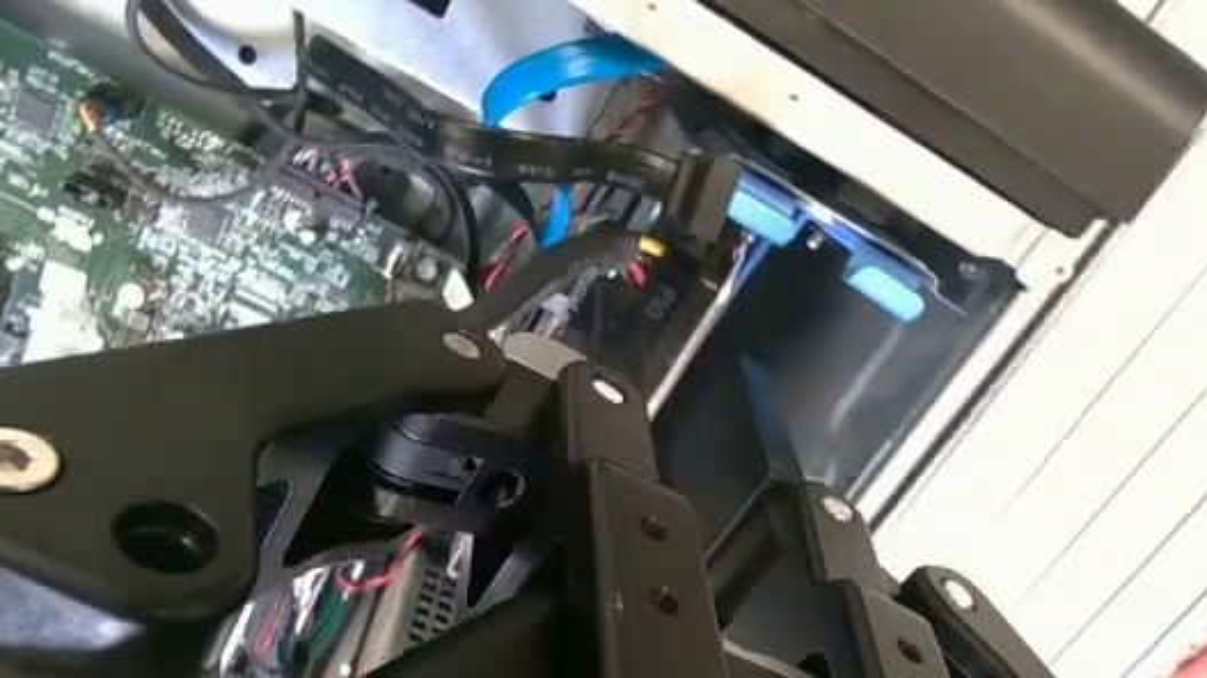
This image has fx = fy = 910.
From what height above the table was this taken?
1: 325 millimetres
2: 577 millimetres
1
